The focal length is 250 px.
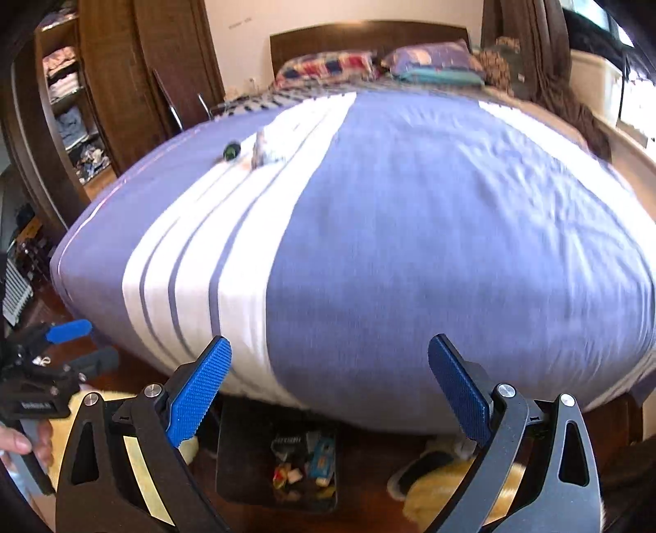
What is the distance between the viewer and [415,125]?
1.258 feet

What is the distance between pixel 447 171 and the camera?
0.23 metres

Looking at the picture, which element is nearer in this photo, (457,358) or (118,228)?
(457,358)

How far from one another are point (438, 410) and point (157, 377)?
0.80m

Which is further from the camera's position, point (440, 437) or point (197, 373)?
point (440, 437)

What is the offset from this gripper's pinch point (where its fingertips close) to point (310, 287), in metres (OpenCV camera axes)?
(-0.012, -0.026, 0.035)

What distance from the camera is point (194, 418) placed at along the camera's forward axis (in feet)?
0.22

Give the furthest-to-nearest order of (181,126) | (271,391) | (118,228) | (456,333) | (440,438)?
(181,126), (440,438), (118,228), (271,391), (456,333)

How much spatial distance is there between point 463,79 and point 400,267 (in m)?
1.59

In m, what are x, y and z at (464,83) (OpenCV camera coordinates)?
(0.802, -1.094, 1.008)

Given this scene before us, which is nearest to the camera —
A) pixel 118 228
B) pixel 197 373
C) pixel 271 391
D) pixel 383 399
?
pixel 197 373

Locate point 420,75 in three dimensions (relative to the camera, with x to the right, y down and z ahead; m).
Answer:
(0.533, -1.108, 1.046)

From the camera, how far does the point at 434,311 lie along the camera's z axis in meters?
0.14

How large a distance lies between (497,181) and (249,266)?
0.26 meters

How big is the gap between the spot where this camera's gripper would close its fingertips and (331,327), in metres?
0.03

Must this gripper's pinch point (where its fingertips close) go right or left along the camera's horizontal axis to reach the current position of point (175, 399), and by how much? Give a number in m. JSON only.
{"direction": "left", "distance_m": 0.049}

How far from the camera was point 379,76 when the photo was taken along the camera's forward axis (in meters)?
1.21

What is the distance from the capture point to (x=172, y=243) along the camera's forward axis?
0.729ft

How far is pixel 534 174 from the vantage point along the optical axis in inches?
9.32

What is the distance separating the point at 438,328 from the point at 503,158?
0.30 m

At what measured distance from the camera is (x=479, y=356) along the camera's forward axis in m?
0.13

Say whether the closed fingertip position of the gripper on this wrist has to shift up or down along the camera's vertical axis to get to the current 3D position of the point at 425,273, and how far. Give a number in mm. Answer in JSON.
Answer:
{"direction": "up", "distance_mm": 35}

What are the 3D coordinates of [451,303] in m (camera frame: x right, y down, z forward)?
(0.077, 0.020, 0.143)

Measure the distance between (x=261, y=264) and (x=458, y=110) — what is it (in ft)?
2.21

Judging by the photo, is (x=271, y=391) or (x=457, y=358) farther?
(x=271, y=391)

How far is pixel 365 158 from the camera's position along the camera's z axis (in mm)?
275

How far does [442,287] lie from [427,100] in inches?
28.53
